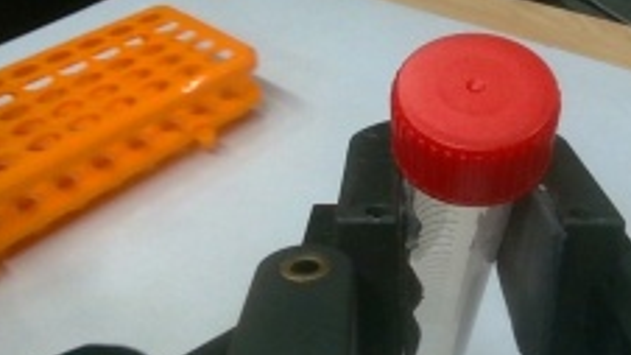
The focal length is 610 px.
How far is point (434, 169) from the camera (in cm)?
7.7
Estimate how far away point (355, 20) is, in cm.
50.7
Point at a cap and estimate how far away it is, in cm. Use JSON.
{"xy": [473, 96], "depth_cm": 7.7}
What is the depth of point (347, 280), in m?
0.069
